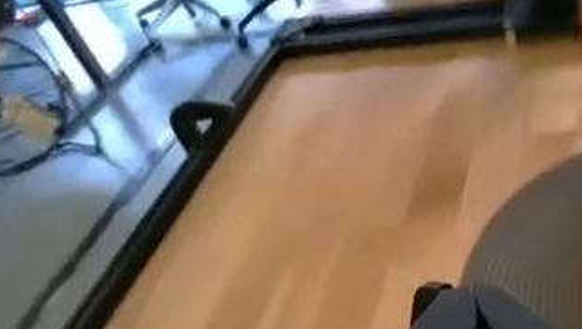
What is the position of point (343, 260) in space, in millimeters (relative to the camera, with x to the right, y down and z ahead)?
(44, 79, 483)

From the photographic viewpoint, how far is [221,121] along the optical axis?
698 millimetres

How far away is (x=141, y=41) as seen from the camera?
3.392 metres

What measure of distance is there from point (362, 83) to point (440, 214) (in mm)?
253

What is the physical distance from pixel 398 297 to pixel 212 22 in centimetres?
299.6

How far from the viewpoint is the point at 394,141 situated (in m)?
0.583

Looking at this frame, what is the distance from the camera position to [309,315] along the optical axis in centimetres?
45.1

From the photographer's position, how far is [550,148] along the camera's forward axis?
0.494 meters

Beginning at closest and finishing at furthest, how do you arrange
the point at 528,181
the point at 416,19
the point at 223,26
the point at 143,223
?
the point at 528,181 < the point at 143,223 < the point at 416,19 < the point at 223,26

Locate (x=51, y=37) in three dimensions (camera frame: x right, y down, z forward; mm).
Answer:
(-1210, -646, 3397)

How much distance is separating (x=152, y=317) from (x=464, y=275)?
264 mm

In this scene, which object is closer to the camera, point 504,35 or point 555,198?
point 555,198

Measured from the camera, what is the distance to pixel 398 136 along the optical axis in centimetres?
59.0

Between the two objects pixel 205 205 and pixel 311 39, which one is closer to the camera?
pixel 205 205

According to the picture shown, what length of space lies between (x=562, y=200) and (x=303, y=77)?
0.388m

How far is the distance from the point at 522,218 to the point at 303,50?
1.405ft

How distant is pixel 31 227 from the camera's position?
2.343 m

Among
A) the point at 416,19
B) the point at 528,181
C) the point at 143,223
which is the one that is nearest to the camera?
the point at 528,181

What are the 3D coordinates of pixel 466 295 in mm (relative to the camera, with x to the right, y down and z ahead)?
(30, 22, 96)

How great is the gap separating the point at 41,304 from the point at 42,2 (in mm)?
1487

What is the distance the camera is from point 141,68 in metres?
3.177

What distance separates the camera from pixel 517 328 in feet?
0.261

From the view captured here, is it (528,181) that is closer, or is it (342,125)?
(528,181)
